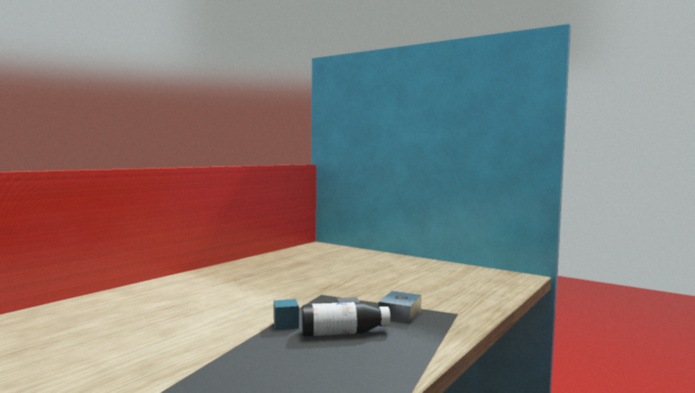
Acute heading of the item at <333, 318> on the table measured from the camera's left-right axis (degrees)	9 degrees
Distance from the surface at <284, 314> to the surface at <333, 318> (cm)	8.8 centimetres
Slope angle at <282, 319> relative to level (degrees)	90 degrees
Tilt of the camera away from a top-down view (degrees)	85 degrees
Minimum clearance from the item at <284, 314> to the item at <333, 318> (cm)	0.7 centimetres
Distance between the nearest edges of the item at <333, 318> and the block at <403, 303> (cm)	3.3 centimetres
